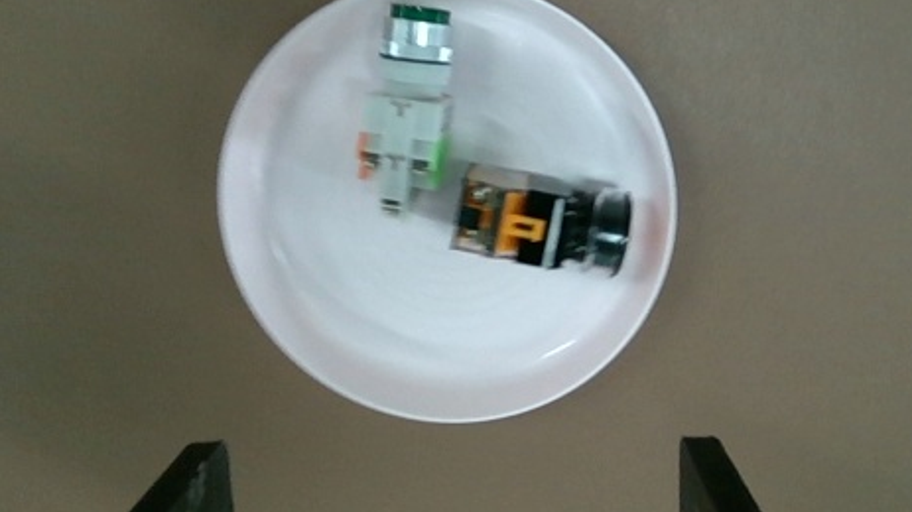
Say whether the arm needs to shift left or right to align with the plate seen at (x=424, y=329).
left
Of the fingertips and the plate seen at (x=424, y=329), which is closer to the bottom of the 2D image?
the fingertips
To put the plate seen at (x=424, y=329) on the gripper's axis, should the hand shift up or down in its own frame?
down
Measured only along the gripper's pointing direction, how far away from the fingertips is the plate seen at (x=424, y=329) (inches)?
6.7
